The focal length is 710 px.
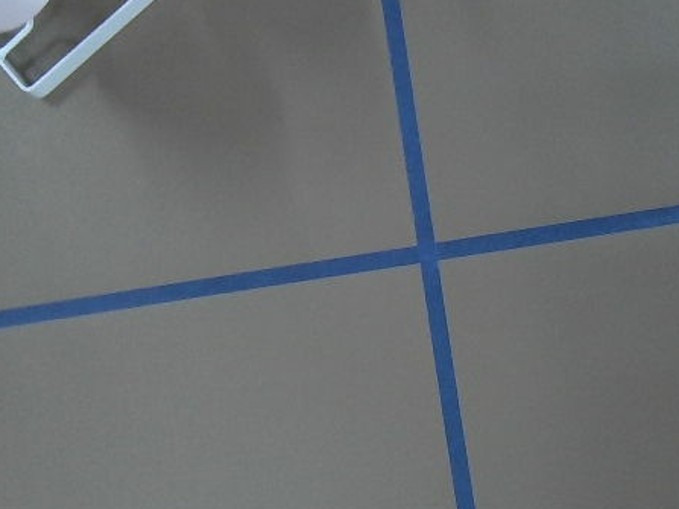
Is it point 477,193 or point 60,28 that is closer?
point 477,193

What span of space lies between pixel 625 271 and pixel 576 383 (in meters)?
0.066

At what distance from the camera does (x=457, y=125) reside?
0.390 metres

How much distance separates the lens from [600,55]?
38.5cm

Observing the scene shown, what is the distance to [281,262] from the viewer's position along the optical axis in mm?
394

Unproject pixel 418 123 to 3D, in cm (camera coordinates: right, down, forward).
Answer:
(4.4, -7.2, 39.2)

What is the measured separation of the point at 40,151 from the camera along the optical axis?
41.2 cm

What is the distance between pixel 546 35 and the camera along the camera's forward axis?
389 mm

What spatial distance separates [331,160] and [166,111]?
9.7 cm

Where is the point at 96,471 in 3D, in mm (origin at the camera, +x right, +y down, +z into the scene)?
(-135, 121, 396)

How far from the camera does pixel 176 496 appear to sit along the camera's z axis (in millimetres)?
390

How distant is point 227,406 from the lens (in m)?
0.391

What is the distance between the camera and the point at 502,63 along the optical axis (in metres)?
0.390

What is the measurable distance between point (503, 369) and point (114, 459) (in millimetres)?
220

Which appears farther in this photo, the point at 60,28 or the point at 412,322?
the point at 60,28

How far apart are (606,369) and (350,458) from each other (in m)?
0.148

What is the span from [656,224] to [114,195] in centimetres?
29.9

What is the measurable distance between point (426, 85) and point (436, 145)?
0.110ft

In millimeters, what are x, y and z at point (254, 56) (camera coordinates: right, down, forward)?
(-47, -110, 404)

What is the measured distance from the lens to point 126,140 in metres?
0.407
